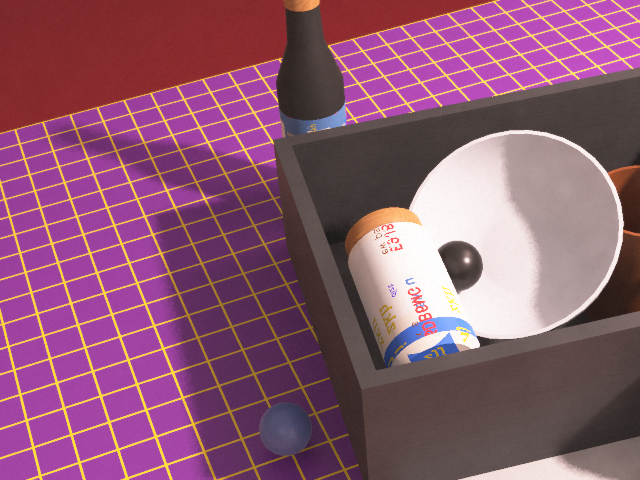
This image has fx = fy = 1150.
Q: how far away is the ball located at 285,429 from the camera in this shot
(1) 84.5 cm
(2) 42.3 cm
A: (1) 84.5 cm
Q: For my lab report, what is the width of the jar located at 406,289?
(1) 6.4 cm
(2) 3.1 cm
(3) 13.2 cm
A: (1) 6.4 cm
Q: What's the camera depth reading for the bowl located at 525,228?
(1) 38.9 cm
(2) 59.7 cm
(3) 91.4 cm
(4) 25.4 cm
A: (3) 91.4 cm
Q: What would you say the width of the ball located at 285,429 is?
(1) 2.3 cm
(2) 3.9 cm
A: (2) 3.9 cm
